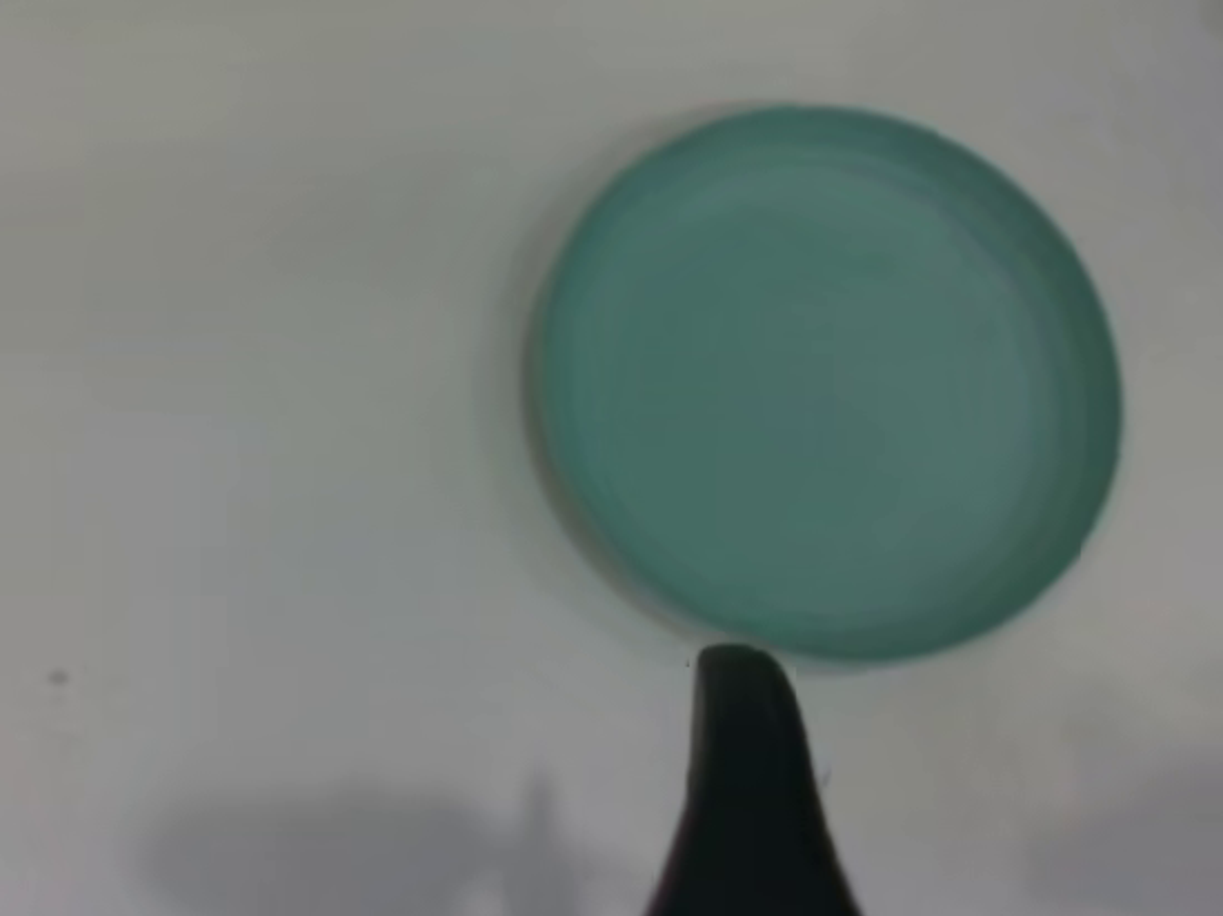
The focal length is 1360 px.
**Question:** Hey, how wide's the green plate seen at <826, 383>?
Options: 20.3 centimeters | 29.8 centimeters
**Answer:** 20.3 centimeters

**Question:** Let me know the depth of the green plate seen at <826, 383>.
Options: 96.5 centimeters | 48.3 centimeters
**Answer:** 48.3 centimeters

